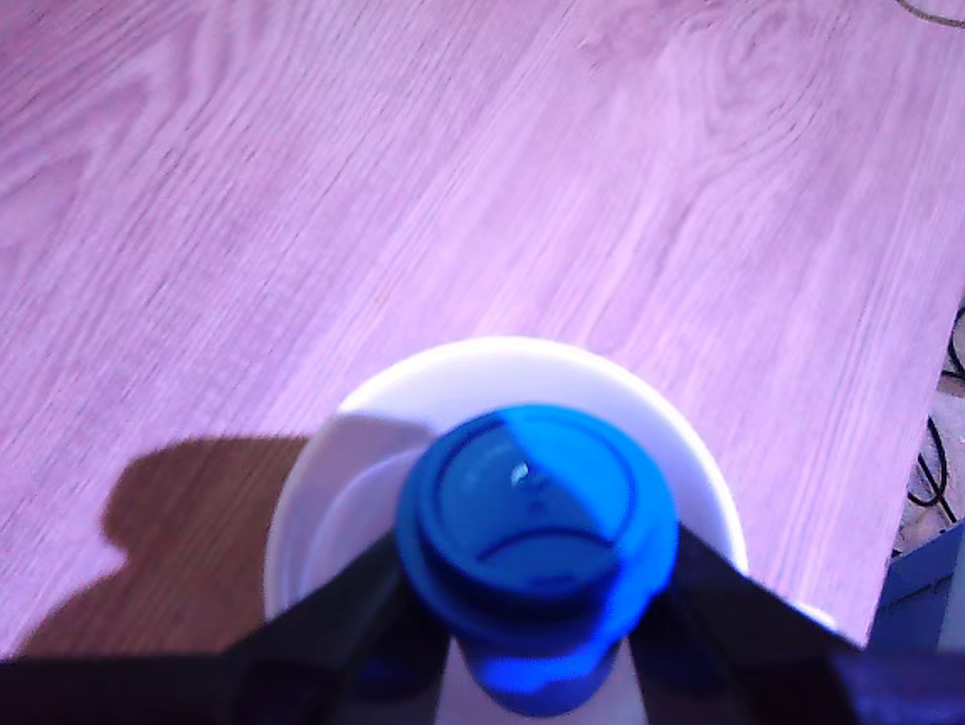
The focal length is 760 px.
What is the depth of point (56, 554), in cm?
19.8
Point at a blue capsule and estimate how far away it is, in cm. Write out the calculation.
Pixel: (537, 510)
Opposite edges: (441, 618), (658, 467)
Size in the image = sqrt((658 - 441)^2 + (618 - 467)^2) = 264 px
Physical size ≈ 3.0 cm
Depth = focal length * physical size / size in the image = 760 * 3.0 / 264 = 8.6 cm
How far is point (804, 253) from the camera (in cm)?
25.6
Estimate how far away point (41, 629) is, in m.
0.190
